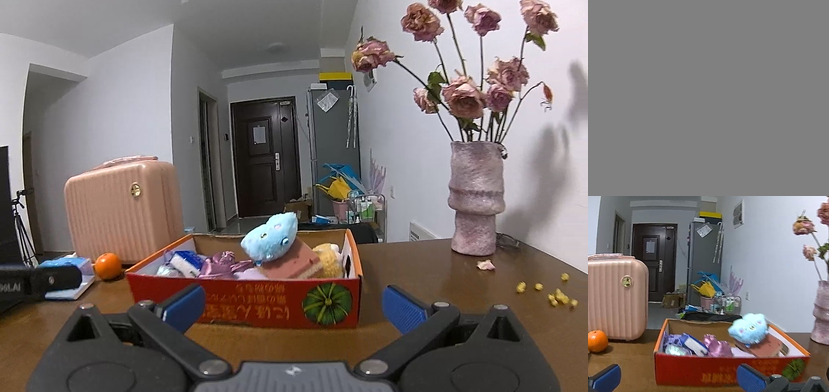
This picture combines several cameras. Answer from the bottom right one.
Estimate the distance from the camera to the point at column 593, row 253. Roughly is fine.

2.3 m

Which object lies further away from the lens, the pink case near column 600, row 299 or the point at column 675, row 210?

The point at column 675, row 210

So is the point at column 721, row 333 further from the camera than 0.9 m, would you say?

No

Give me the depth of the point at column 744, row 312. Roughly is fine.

2.0 m

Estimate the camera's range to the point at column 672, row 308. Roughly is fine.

4.2 m

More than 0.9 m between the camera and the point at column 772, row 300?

Yes

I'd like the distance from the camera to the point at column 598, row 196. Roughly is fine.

2.1 m

